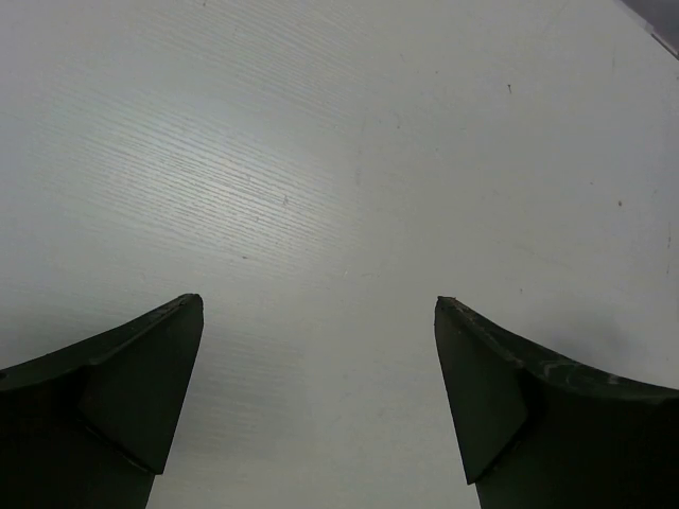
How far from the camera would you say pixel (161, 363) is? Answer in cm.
Approx. 11.6 centimetres
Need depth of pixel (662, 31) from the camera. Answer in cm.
Approx. 51.1 centimetres
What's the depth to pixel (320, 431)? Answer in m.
Approx. 0.323 metres
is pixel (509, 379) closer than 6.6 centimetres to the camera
No
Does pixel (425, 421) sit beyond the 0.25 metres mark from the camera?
Yes
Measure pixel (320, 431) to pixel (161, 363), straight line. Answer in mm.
Approx. 235 millimetres
